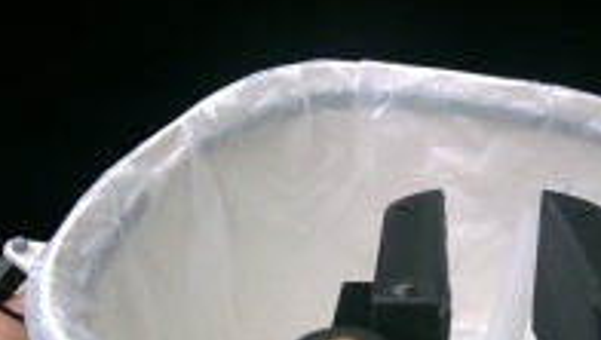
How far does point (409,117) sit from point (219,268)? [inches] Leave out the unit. 4.0
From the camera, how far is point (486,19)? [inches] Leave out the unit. 40.4
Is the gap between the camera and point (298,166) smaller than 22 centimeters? No
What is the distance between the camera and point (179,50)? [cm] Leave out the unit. 96.5
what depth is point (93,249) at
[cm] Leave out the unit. 21.4
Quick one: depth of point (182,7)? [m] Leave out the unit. 0.931
